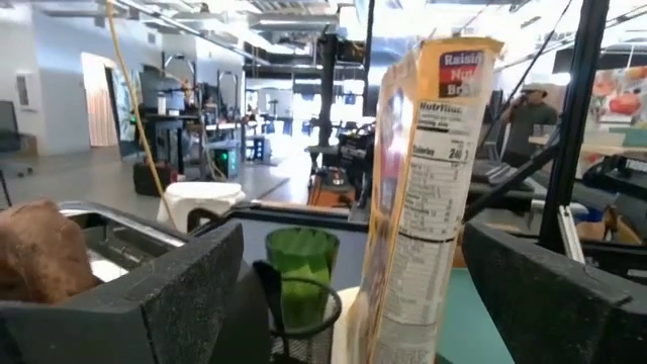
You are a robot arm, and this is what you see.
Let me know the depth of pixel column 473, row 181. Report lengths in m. 1.073 m
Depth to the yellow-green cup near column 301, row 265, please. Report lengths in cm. 35.9 cm
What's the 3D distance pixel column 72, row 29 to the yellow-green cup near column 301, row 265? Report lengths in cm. 676.1 cm
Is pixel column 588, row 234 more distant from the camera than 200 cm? no
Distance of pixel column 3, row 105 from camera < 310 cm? no
